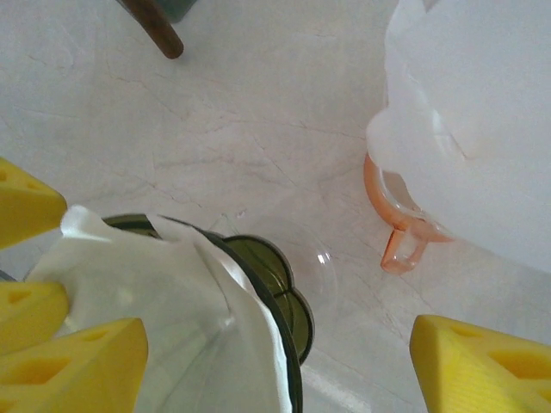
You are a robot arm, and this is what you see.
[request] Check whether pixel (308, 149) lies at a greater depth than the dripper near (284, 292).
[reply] yep
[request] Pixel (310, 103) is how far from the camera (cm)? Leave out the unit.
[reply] 28.8
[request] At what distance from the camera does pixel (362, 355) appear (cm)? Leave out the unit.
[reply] 26.8
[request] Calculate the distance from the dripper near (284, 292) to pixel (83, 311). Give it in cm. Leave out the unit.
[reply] 8.9
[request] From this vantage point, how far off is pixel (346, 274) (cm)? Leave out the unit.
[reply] 27.4
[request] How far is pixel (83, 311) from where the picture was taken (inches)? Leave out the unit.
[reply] 4.7
